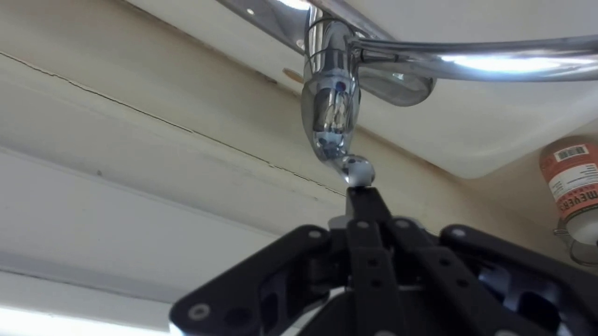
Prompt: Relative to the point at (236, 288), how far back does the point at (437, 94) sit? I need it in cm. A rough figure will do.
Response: The gap is 29 centimetres.

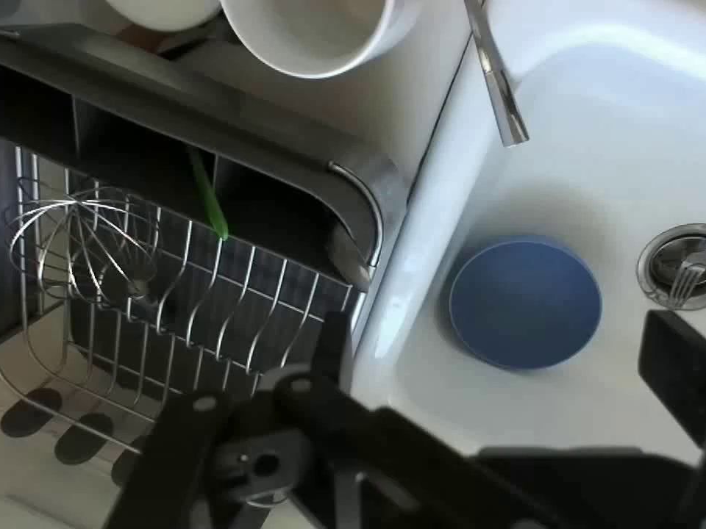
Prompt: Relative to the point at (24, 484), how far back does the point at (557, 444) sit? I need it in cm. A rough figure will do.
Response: The gap is 9 centimetres.

